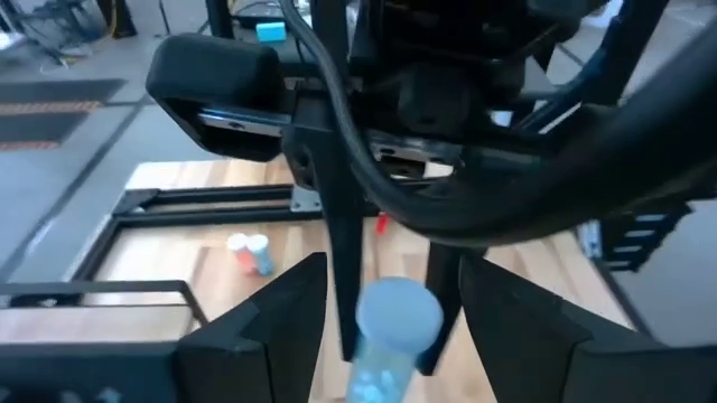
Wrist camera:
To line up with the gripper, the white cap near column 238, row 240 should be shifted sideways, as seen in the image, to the right.
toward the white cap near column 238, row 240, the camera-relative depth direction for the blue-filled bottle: farther
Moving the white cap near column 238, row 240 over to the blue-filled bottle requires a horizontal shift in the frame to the right.
